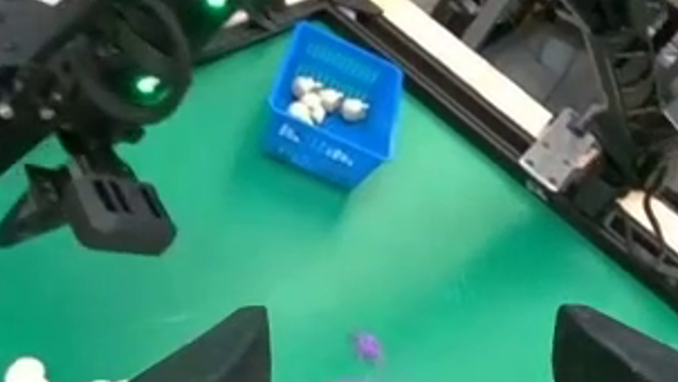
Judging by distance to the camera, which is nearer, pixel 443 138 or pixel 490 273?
pixel 490 273

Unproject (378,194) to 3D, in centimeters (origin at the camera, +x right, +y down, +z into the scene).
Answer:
(3.7, 0.4, 68.3)

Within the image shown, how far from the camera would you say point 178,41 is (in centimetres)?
35.5

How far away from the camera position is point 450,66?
90.5 centimetres

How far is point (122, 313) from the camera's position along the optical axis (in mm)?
474

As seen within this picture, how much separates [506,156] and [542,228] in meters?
0.092

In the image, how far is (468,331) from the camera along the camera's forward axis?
1.992 ft

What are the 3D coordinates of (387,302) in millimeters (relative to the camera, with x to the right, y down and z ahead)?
(39, 91, 588)

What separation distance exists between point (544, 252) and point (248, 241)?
0.328 meters

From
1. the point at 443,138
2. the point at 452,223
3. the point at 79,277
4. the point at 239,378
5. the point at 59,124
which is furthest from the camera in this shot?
the point at 443,138

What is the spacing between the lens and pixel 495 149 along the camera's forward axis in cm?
81.1

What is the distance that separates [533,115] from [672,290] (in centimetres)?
27.4

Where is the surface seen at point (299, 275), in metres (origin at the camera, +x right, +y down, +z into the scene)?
(-0.030, 0.066, 0.568)

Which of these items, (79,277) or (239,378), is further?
(79,277)

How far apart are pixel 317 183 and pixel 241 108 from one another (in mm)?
102

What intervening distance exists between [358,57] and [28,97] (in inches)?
15.98

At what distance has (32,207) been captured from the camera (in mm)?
399

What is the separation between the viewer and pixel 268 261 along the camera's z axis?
56.3cm

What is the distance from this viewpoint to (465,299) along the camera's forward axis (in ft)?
2.078

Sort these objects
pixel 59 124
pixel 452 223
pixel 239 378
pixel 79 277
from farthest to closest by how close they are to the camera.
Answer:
1. pixel 452 223
2. pixel 79 277
3. pixel 59 124
4. pixel 239 378

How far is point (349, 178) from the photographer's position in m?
0.649

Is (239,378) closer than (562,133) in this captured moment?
Yes

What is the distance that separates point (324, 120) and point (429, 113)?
0.167 meters
